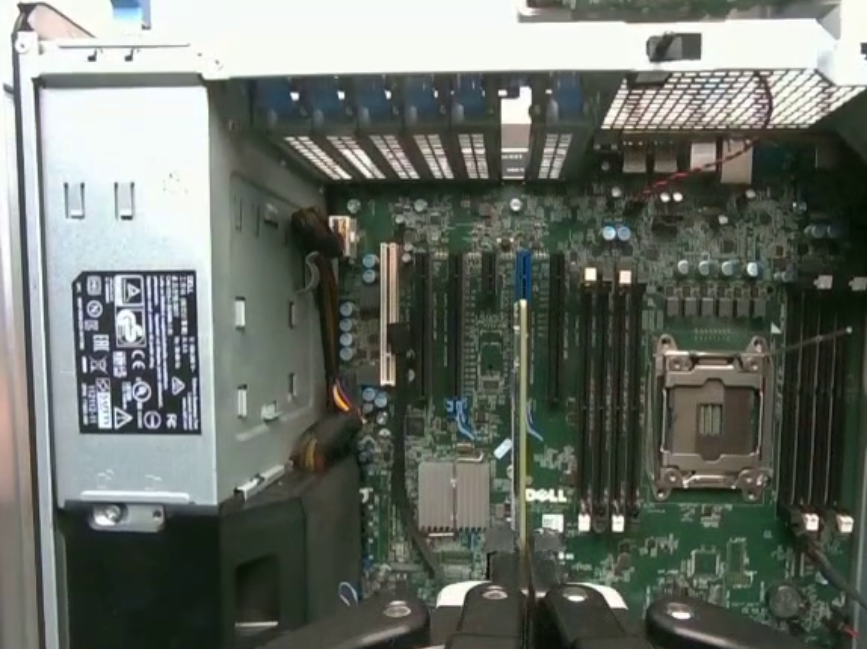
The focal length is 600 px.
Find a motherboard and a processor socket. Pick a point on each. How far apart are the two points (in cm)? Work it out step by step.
Motherboard: at (612, 362), depth ≈ 36.9 cm
Processor socket: at (713, 394), depth ≈ 36.6 cm
Difference in the image plane ≈ 6.5 cm
Depth difference = 36.9 - 36.6 = 0.3 cm
Total distance = sqrt(difference in the image plane^2 + depth difference^2) = sqrt(6.5^2 + 0.3^2) = 6.5 cm
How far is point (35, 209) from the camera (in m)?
0.230
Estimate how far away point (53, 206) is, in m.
0.230
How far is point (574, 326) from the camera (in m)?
0.370
